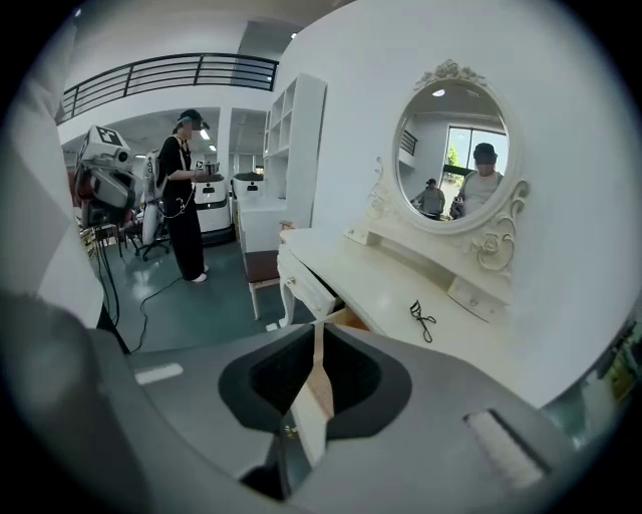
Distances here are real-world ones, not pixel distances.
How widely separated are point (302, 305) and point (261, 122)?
4.101 metres

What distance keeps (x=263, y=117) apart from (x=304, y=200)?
10.210ft

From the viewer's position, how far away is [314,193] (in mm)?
1329

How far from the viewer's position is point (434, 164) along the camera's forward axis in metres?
0.481

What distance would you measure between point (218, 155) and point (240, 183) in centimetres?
104.7

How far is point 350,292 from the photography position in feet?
1.331

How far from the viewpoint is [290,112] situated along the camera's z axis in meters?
1.010

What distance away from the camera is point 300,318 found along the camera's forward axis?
122.3 centimetres

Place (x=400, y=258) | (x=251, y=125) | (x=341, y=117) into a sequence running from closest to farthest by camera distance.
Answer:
1. (x=400, y=258)
2. (x=341, y=117)
3. (x=251, y=125)

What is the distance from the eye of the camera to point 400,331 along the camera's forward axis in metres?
0.294

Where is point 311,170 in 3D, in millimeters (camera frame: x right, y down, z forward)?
(-74, -726, 1224)

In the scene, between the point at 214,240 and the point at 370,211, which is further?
the point at 214,240

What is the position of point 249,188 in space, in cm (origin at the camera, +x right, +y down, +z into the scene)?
(-112.6, -103.8, 218.0)

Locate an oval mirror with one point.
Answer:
[455, 171]

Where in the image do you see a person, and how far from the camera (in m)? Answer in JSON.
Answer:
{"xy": [186, 195], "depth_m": 1.061}

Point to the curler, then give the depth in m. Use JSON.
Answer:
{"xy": [422, 320], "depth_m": 0.317}

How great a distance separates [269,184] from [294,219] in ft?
2.514

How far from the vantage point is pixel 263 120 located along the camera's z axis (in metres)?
2.755

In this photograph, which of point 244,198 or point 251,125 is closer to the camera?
point 244,198

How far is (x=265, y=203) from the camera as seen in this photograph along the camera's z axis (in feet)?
4.834
